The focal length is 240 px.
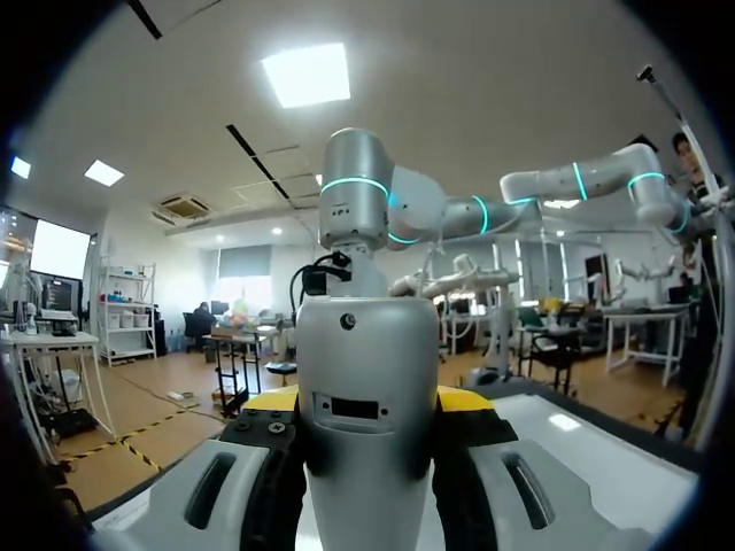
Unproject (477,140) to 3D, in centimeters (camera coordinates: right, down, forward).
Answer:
(110.2, -152.4, 208.3)

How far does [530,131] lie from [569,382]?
95.51 inches

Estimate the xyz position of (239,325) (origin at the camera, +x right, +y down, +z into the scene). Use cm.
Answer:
(-111.6, 34.5, 179.4)

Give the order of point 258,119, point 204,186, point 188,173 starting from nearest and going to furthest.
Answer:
point 258,119
point 188,173
point 204,186

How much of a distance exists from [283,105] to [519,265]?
16.542ft

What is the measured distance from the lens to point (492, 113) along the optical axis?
1.625 meters

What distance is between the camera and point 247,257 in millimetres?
4706

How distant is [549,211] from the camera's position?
351.0 centimetres

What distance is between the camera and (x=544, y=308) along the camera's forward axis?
371.2 centimetres

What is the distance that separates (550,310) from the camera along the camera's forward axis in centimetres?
353.2

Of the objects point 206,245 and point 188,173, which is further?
point 206,245

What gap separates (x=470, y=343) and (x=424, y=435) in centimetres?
494.7

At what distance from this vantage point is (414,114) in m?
1.786

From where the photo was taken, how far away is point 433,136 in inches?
82.42

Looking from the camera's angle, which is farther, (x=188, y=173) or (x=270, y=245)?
(x=270, y=245)

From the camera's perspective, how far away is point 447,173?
9.220 ft

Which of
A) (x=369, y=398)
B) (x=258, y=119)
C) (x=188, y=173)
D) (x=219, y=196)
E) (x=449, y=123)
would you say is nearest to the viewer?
(x=369, y=398)

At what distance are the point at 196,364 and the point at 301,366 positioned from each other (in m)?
4.422

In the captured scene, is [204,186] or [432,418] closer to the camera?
[432,418]

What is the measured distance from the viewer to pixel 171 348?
353.4 centimetres

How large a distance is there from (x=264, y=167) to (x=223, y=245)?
9.776ft

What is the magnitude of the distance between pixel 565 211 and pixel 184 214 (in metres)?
6.982

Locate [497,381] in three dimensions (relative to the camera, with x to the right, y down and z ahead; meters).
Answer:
(1.088, 0.853, 1.804)
